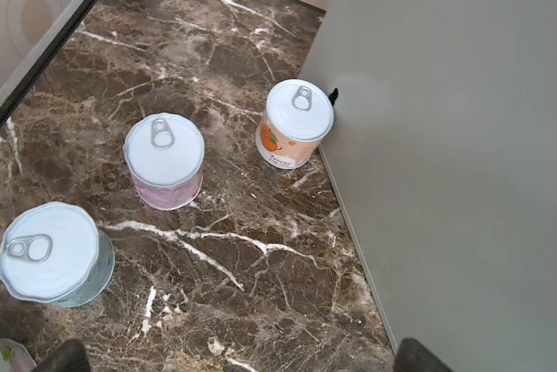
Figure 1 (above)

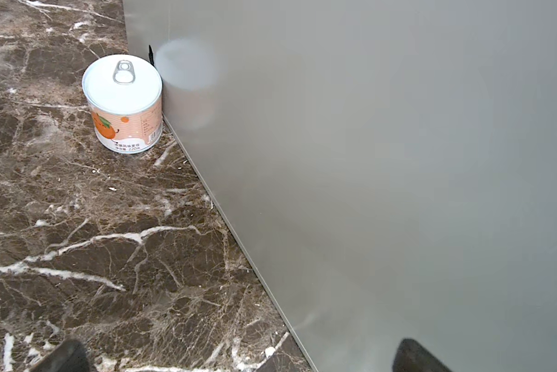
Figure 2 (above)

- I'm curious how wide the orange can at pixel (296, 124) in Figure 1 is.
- Just about 0.070m.
